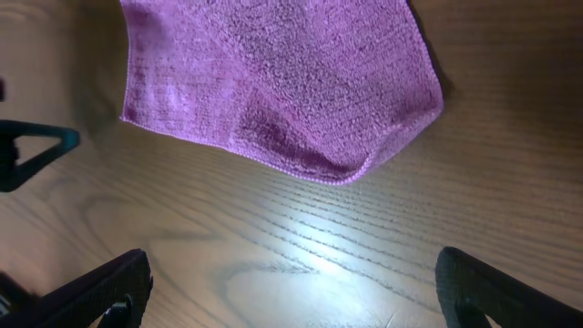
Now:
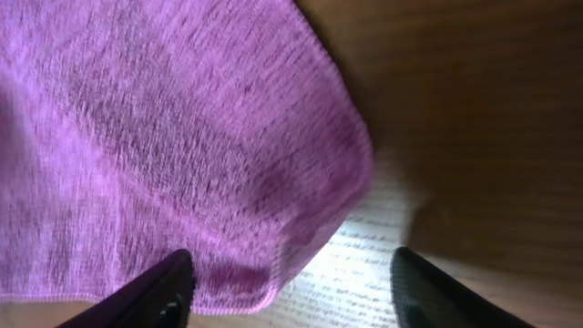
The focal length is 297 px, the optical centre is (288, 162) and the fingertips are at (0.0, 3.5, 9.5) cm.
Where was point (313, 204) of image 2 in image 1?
[390, 128]
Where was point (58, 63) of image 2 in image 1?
[223, 6]
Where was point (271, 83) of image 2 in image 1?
[379, 48]
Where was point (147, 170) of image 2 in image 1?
[277, 89]
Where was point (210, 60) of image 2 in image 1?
[337, 29]
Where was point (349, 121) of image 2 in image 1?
[428, 78]
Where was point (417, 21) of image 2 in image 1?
[483, 24]
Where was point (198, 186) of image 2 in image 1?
[312, 104]
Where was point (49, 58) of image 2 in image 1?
[217, 1]
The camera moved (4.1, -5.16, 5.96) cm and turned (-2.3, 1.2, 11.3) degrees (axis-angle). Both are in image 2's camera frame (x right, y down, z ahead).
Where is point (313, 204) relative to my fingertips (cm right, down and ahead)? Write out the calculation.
Match in image 1: (390, 128)
Lens distortion: small
Without the rotation = (390, 128) rotated by (2.3, -1.2, -11.3) degrees = (374, 97)
Disparity in y = 97 - 204 = -107 px
Pixels from centre = 97 - 162 = -65 px
Depth = (focal length * move down - pixels from centre * move ahead) / disparity = (297 * (-5.16) - (-65) * 5.96) / (-107) = (-1532.52 - (-387.4)) / (-107) = -1145.12 / (-107) = 10.7 cm
Right of the camera = (x - centre x) * depth / focal length = (313 - 288) * 10.7 / 297 = 0.9 cm
Down from the camera = (y - centre y) * depth / focal length = (204 - 162) * 10.7 / 297 = 1.5 cm
From the fingertips = (right, down, depth) - fingertips = (0.9, 1.5, 10.7) - (0.0, 3.5, 9.5) = (0.9, -2.0, 1.2) cm
Would closing now pinch that exact spot? no
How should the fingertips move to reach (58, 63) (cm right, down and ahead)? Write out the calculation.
Match in image 1: (223, 6)
Lens distortion: small
Without the rotation = (223, 6) rotated by (2.3, -1.2, -11.3) degrees = (184, 7)
Disparity in x = 184 - 58 = 126 px
Pixels from centre = 184 - 288 = -104 px
Depth = (focal length * move right - pixels from centre * move ahead) / disparity = (297 * 4.1 - (-104) * 5.96) / 126 = (1217.7 - (-619.84)) / 126 = 1837.54 / 126 = 14.6 cm
Right of the camera: about -11.5 cm
Down from the camera: about -5.0 cm
From the fingertips = (right, down, depth) - fingertips = (-11.5, -5.0, 14.6) - (0.0, 3.5, 9.5) = (-11.5, -8.5, 5.1) cm
Would closing now pinch that exact spot? no
